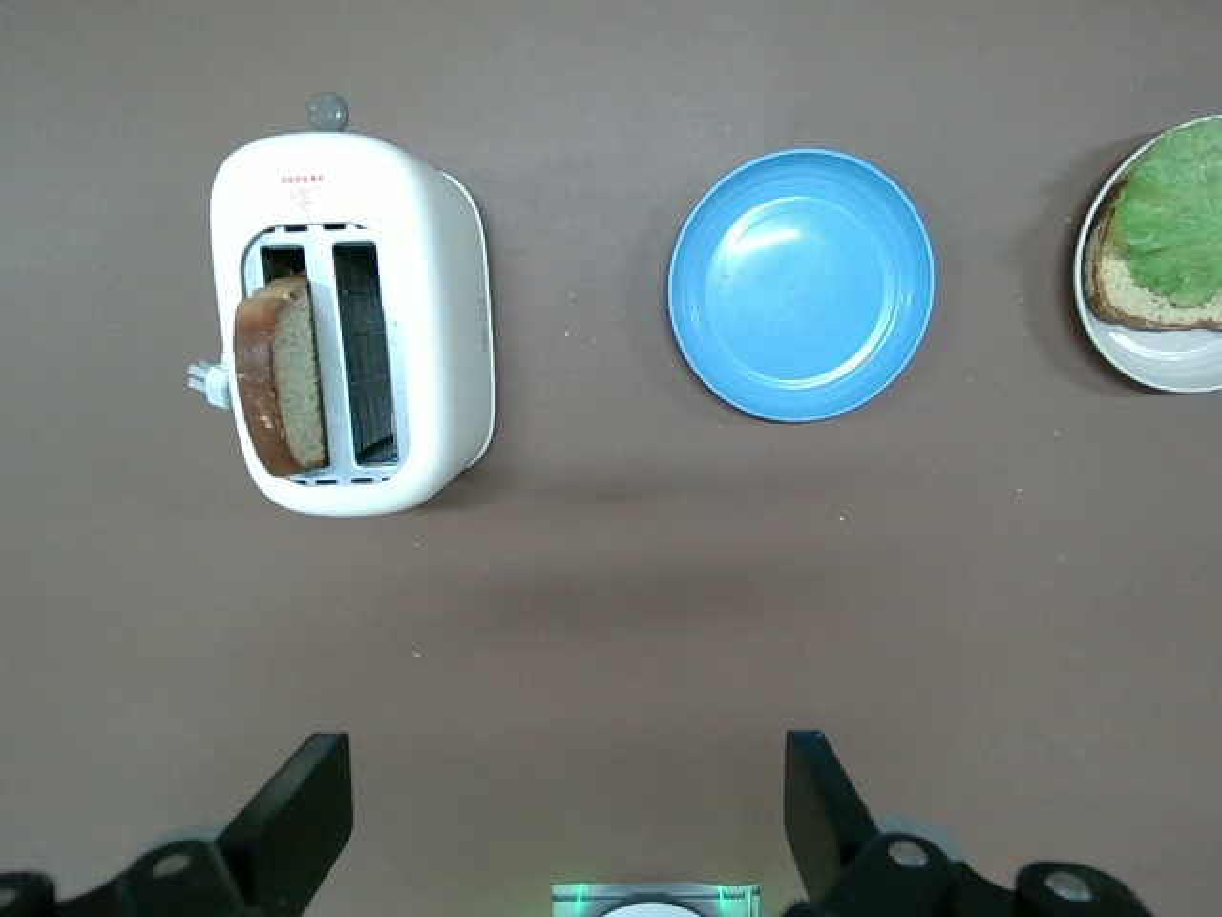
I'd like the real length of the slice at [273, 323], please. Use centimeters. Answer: about 10.1 centimeters
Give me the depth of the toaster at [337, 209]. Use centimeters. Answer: about 40.7 centimeters
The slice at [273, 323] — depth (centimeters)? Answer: about 38.0 centimeters
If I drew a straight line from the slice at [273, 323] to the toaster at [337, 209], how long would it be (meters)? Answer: about 0.077 meters
